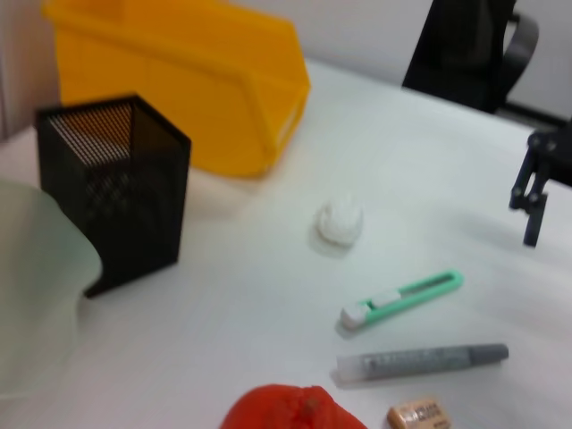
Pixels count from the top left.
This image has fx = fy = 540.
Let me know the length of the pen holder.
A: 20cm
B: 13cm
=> B
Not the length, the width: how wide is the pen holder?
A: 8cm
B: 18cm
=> A
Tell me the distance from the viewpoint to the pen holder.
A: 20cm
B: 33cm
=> B
